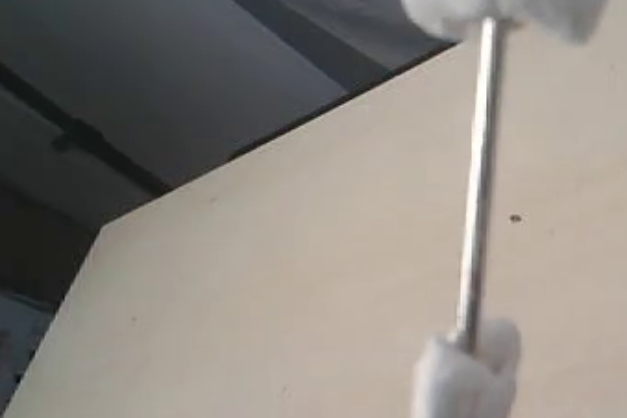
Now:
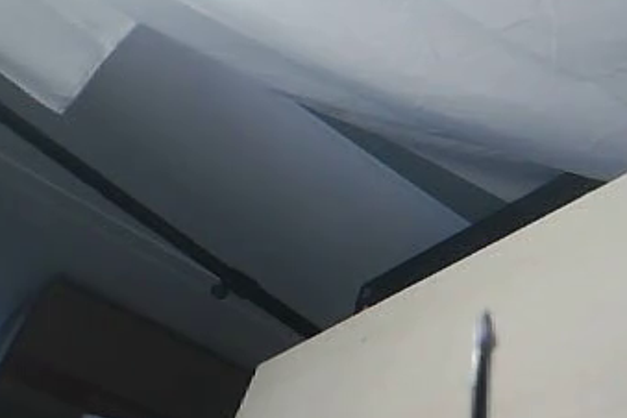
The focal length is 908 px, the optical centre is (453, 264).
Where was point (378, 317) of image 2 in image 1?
[231, 176]
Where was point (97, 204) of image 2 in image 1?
out of view
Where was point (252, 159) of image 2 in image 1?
[103, 2]
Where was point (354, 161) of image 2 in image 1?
[219, 11]
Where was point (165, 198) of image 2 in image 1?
[5, 41]
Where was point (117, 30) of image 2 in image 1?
out of view
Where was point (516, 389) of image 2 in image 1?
[368, 250]
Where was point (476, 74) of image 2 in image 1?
out of view
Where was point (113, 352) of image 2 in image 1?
out of view
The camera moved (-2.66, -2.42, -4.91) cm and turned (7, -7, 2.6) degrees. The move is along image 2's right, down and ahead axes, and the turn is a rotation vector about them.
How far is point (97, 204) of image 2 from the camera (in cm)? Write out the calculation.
In image 1: out of view, so can't triangulate
Depth ≈ 181.3 cm
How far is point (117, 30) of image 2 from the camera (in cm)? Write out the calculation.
In image 1: out of view, so can't triangulate
Depth ≈ 109.6 cm
